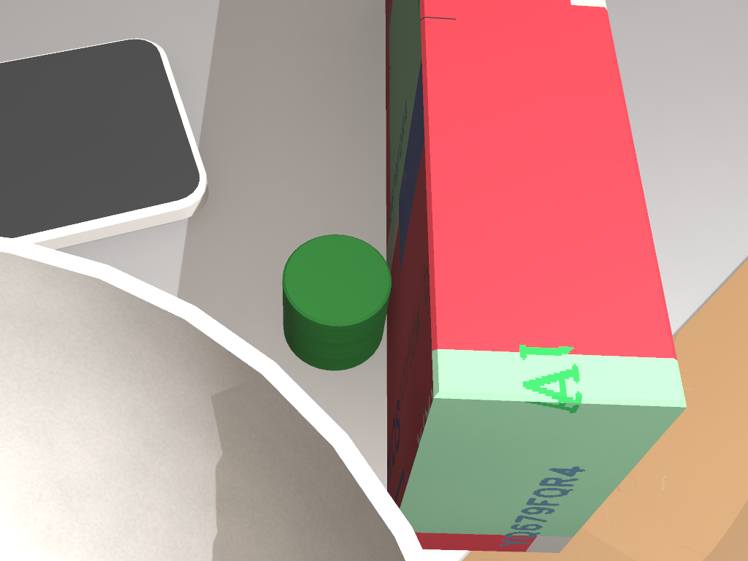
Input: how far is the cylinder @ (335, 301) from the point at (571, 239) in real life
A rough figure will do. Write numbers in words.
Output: eight centimetres
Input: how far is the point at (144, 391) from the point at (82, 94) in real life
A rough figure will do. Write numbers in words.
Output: fourteen centimetres
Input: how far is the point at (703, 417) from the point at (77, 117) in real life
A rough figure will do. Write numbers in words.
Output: twenty centimetres
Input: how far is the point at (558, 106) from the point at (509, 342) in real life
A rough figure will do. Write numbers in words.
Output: six centimetres
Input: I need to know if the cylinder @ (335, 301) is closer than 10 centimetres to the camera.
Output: no
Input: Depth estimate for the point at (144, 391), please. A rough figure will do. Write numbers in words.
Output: seventeen centimetres
